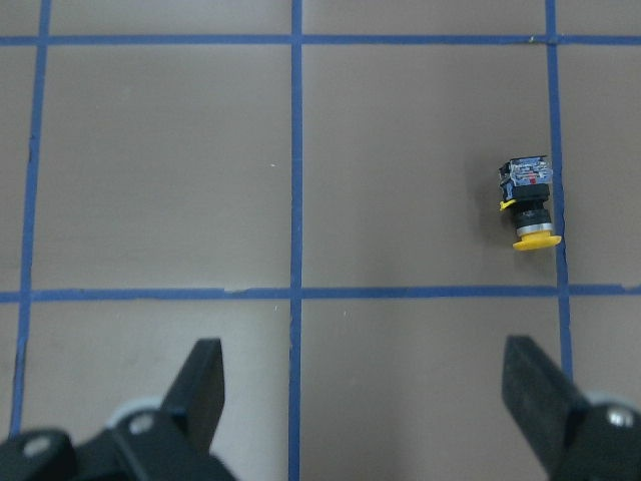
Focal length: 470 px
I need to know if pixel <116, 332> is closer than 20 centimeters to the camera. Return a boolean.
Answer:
False
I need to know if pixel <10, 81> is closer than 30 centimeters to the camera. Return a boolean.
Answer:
False
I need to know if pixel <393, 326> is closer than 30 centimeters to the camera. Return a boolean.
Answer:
False
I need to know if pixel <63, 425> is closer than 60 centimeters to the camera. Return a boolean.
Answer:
True
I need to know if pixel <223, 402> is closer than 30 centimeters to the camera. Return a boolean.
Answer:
True
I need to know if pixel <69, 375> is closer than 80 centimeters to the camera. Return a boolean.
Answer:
True
